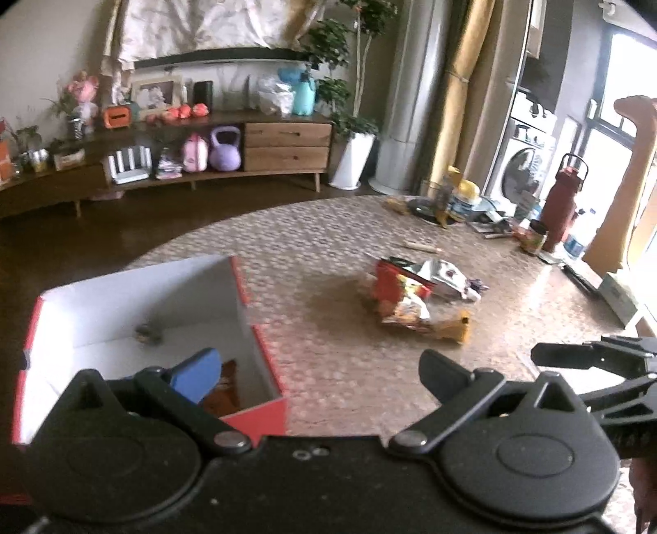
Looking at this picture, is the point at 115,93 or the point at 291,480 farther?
the point at 115,93

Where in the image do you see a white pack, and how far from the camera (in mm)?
(448,279), 508 mm

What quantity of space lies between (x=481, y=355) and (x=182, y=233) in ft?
4.66

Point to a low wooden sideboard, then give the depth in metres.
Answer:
(246,148), 1.552 metres

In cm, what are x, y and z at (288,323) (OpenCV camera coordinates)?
(-4.7, 6.2, 43.7)

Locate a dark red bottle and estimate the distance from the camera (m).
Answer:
[563,206], 0.647 m

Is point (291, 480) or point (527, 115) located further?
point (527, 115)

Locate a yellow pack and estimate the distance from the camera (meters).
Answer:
(452, 329), 0.427 meters

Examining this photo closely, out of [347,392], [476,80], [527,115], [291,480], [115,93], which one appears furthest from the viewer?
[527,115]

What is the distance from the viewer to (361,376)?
1.253 ft

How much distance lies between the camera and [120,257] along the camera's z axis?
4.029 ft

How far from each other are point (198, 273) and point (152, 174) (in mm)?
1550

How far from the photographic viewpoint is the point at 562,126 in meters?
1.64

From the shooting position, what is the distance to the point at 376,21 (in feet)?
4.17

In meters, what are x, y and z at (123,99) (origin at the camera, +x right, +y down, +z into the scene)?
(-1.146, -1.047, 1.261)

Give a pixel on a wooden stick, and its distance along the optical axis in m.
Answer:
(419, 247), 0.627 m

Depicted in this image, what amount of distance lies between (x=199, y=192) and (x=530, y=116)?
228.3 cm

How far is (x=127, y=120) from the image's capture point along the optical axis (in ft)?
4.18

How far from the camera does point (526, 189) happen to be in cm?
203.2

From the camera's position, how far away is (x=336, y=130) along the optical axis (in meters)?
1.64

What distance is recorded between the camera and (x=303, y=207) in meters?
0.70

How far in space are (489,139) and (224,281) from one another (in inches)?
71.73

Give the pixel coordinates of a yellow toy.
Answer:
(464, 189)
